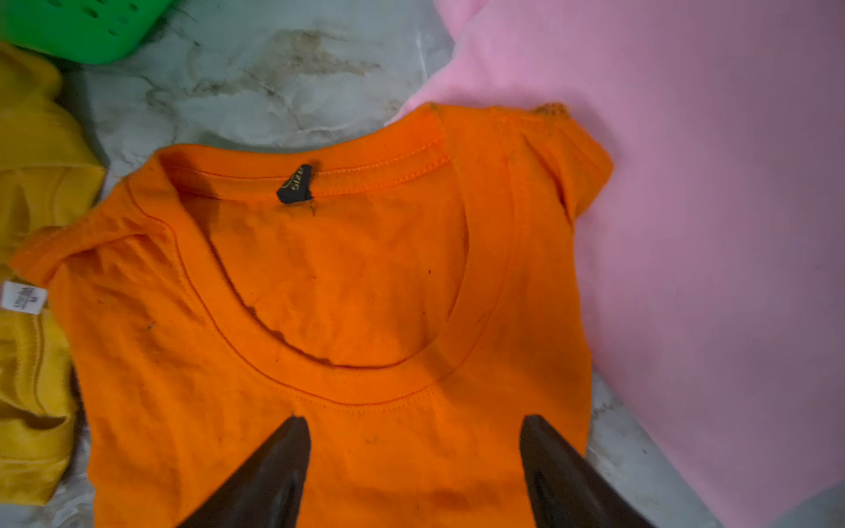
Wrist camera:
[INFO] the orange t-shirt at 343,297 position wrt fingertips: left: 3.6 centimeters, then up: 1.1 centimeters, then forward: 5.6 centimeters
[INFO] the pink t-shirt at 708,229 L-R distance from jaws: right: 13.0 centimeters
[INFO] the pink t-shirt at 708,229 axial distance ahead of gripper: 6.3 centimeters
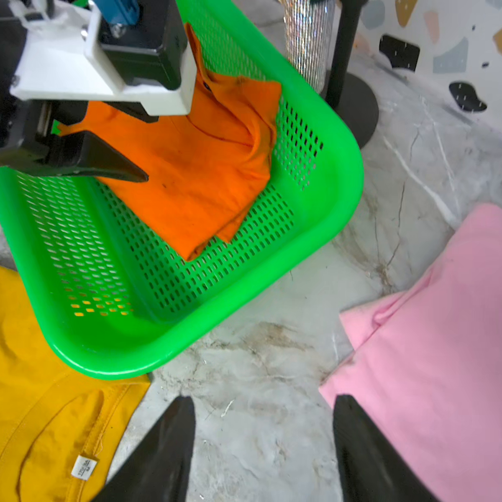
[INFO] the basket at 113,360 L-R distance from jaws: left: 10.2 centimeters
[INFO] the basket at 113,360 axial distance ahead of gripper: 7.3 centimeters
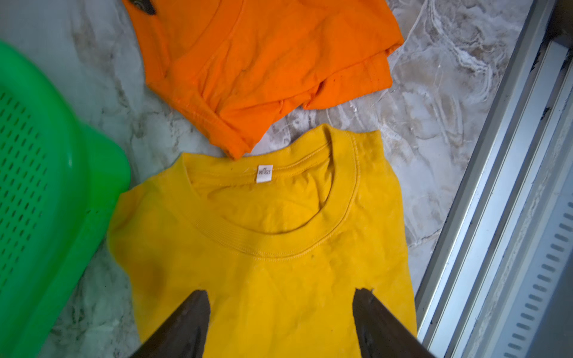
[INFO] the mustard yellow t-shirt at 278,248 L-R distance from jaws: left: 0.4 centimeters
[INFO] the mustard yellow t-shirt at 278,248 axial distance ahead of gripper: 7.7 centimeters
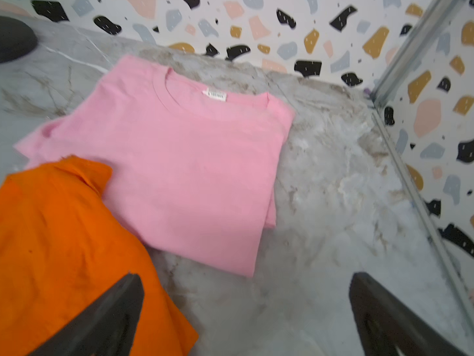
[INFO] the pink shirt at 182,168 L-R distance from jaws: left: 7.7 centimeters
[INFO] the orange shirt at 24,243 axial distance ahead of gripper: 5.9 centimeters
